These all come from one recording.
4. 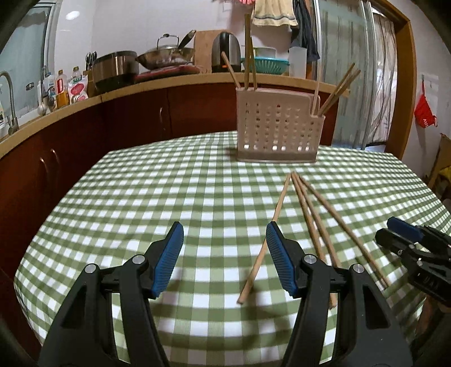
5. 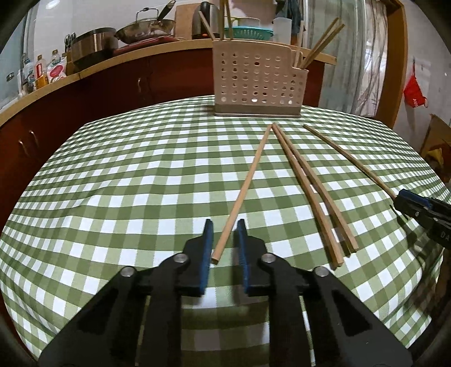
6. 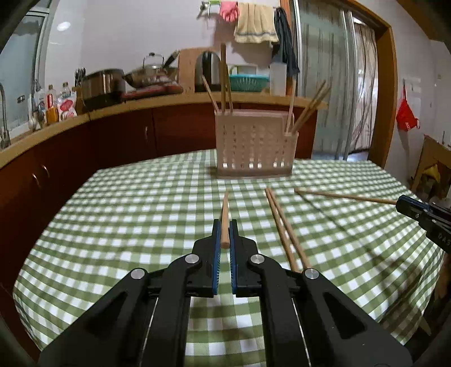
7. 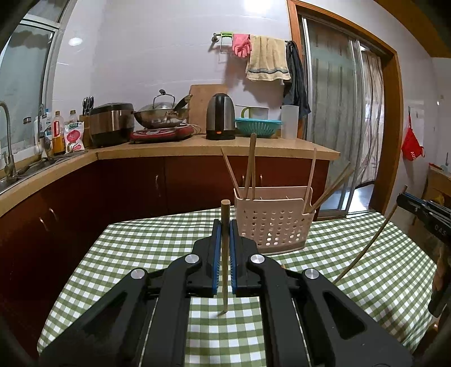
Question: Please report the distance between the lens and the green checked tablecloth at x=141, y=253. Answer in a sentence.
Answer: From the viewpoint of this photo, the green checked tablecloth at x=141, y=253 is 358 millimetres away.

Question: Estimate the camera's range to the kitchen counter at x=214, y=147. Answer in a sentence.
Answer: The kitchen counter at x=214, y=147 has a depth from the camera of 657 millimetres.

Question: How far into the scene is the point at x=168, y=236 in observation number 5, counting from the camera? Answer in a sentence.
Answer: The point at x=168, y=236 in observation number 5 lies at roughly 126 millimetres from the camera.

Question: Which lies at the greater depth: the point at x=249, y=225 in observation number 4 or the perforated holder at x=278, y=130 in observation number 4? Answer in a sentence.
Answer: Of the point at x=249, y=225 in observation number 4 and the perforated holder at x=278, y=130 in observation number 4, the more distant from the viewpoint is the perforated holder at x=278, y=130 in observation number 4.

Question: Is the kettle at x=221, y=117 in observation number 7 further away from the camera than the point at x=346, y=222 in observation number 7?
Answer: Yes.

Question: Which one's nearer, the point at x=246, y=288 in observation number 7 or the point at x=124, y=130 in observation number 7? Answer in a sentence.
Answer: Of the point at x=246, y=288 in observation number 7 and the point at x=124, y=130 in observation number 7, the camera is closer to the point at x=246, y=288 in observation number 7.

